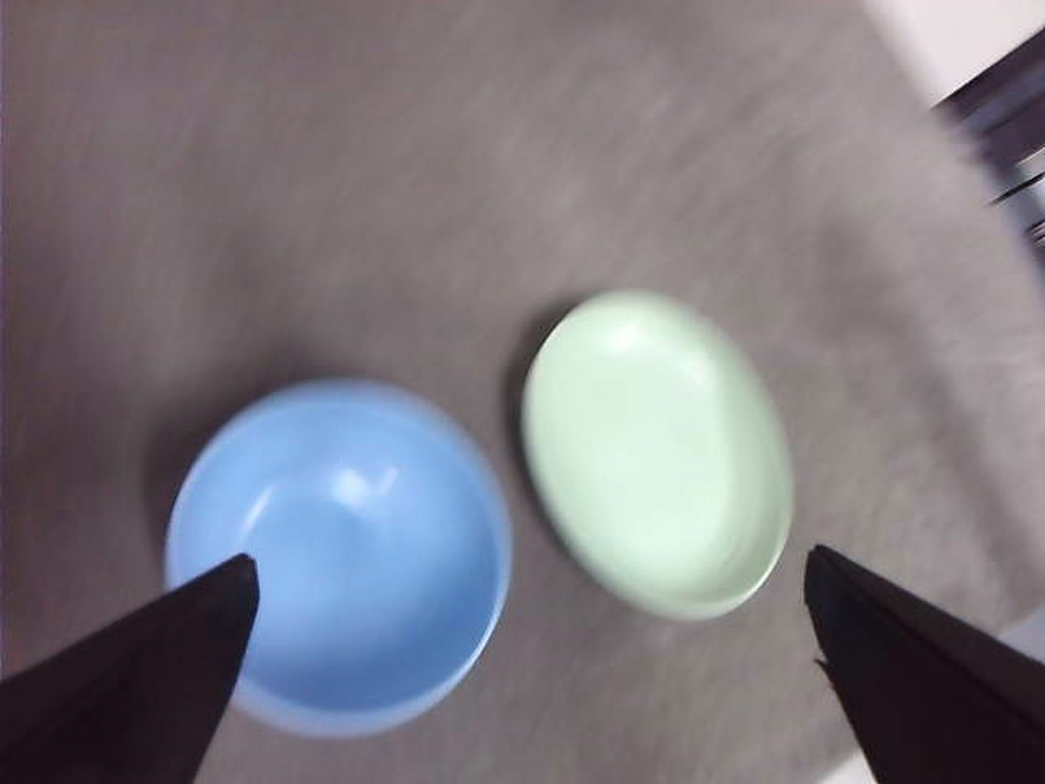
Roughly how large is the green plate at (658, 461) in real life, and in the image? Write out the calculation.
Real span ≈ 20.3 cm
Edges: (583, 304), (734, 607)
Span in the image = √((734 − 583)² + (607 − 304)²) = 339 px
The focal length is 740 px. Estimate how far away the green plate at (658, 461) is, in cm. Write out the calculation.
Distance = focal length × real span ÷ span in the image = 740 × 20.3 ÷ 339 = 44.3 cm
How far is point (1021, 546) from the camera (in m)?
0.665
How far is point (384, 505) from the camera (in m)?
0.359
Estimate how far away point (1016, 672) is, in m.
0.082
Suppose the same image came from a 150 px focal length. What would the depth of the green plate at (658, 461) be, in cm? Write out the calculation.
Distance = focal length × real span ÷ span in the image = 150 × 20.3 ÷ 339 = 9.0 cm
